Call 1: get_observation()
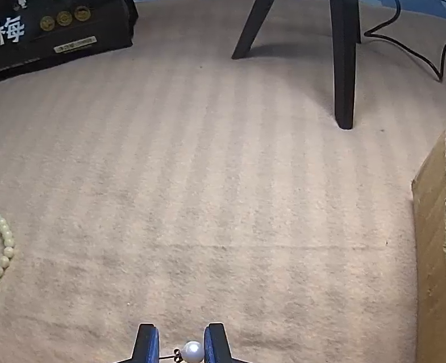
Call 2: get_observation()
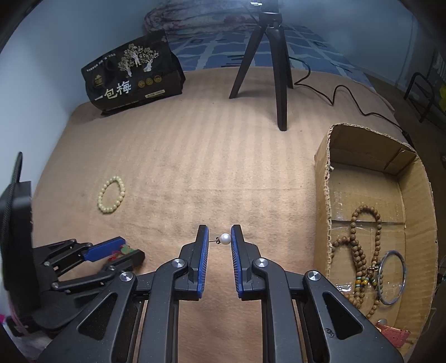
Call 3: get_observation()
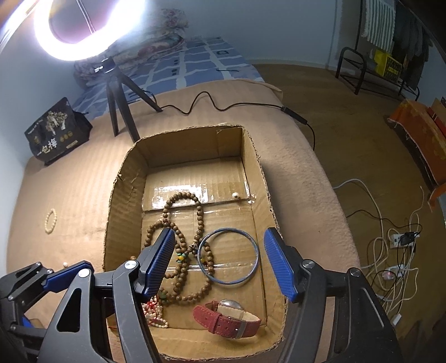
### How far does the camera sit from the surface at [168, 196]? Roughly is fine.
235 mm

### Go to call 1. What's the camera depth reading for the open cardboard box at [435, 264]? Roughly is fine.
132 mm

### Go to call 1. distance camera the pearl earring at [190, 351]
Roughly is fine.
118 mm

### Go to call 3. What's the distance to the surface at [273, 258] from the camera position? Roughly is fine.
94 mm

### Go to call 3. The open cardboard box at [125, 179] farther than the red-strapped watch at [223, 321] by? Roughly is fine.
101 mm

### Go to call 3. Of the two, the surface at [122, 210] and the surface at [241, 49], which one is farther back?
the surface at [241, 49]

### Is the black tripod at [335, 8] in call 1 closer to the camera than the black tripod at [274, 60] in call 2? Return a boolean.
false

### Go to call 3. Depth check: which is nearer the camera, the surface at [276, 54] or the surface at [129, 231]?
the surface at [129, 231]

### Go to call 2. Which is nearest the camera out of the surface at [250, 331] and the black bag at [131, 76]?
the surface at [250, 331]

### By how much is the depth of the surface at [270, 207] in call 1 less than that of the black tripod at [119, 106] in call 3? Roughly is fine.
52 mm

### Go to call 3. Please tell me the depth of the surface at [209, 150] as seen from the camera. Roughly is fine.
251 mm

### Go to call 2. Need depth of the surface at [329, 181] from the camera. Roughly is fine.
172 mm

